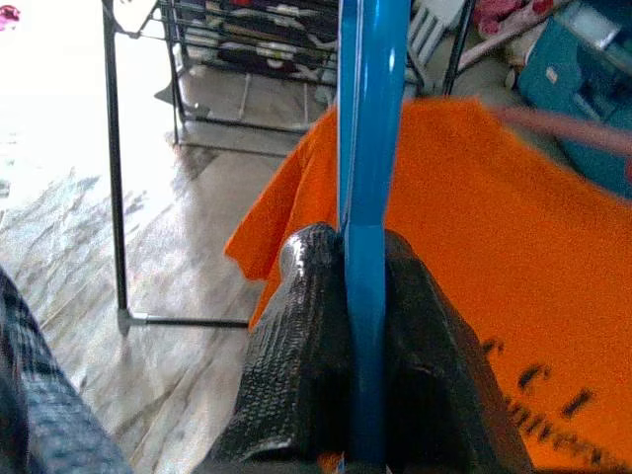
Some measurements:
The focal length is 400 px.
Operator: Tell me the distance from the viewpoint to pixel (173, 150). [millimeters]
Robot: 1206 mm
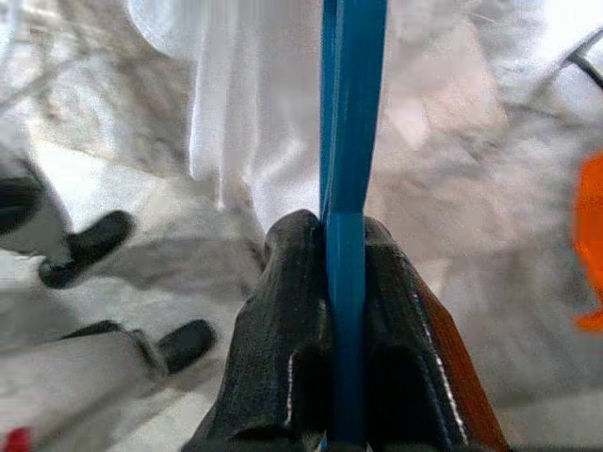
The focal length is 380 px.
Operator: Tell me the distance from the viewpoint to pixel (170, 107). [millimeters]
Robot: 812 mm
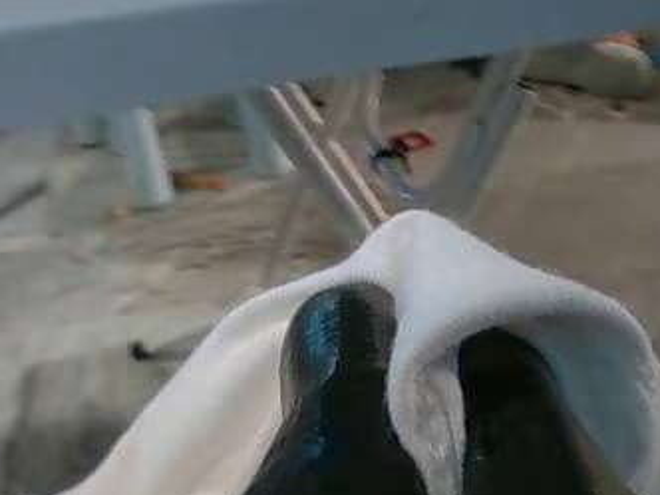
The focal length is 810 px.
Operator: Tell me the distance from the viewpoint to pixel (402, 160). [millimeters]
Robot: 838 mm
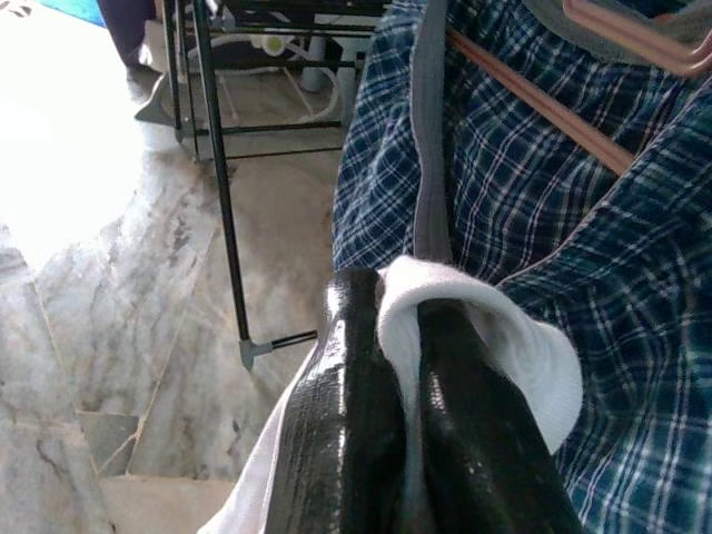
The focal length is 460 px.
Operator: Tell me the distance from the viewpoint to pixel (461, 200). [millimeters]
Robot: 258 mm
